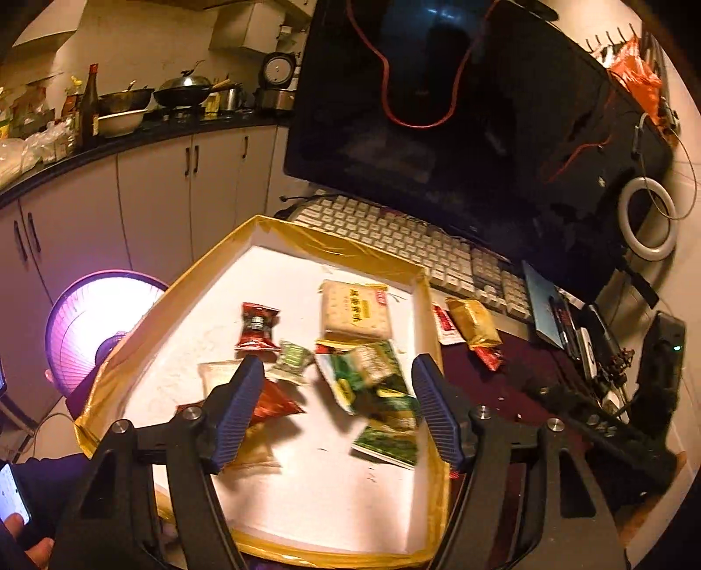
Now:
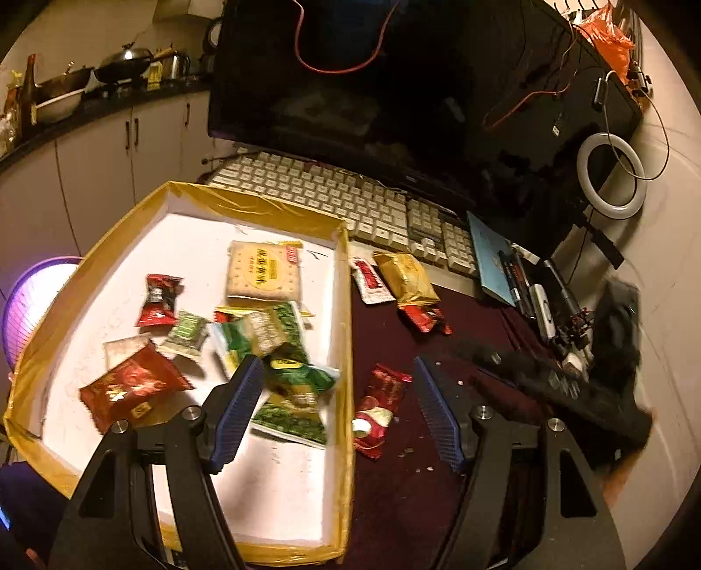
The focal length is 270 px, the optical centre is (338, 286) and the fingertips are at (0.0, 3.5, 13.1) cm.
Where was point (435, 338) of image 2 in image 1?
[497, 376]
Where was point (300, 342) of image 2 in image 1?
[402, 374]
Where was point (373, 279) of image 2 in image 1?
[447, 322]
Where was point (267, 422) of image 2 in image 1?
[368, 444]
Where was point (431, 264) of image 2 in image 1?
[492, 309]
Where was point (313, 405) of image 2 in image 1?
[413, 428]
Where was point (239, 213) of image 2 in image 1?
[327, 254]
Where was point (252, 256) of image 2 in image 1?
[346, 295]
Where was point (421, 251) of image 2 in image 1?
[485, 298]
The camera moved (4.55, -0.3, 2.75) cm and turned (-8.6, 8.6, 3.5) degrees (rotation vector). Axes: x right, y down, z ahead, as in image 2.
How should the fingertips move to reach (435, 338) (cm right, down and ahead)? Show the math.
Match in image 1: (497, 376)
Lens distortion: too large to triangulate
Depth by eye ~ 26.6 cm
Right of the camera ~ 10.2 cm
Down from the camera ~ 5.4 cm
From the fingertips = (right, down, depth) - fingertips = (10.2, 5.4, 26.6) - (0.0, 3.5, 13.1) = (10.2, 1.9, 13.5) cm
Between the fingers? no
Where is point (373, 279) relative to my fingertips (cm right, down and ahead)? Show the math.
Match in image 1: (447, 322)
Lens distortion: too large to triangulate
Depth by eye ~ 29.0 cm
Right of the camera = (x - centre x) * depth / focal length = (373 - 338) * 29.0 / 270 = 3.8 cm
Down from the camera = (y - centre y) * depth / focal length = (279 - 286) * 29.0 / 270 = -0.8 cm
From the fingertips = (right, down, depth) - fingertips = (3.8, -0.8, 29.0) - (0.0, 3.5, 13.1) = (3.8, -4.3, 15.9) cm
Between the fingers? no
